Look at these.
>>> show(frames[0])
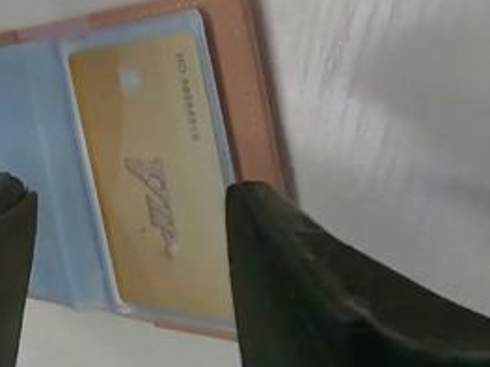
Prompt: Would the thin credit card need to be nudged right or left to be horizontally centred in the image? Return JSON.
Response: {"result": "right"}

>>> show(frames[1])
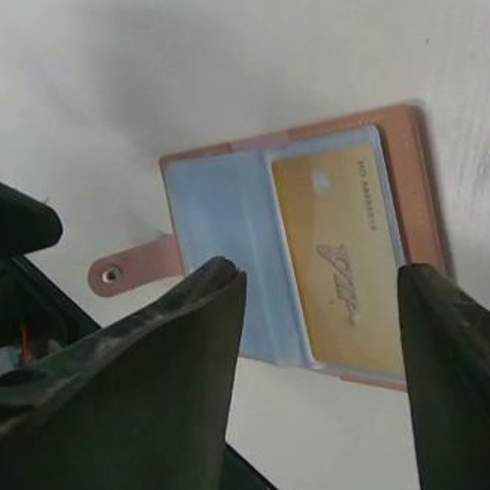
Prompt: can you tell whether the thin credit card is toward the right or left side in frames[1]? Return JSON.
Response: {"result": "right"}

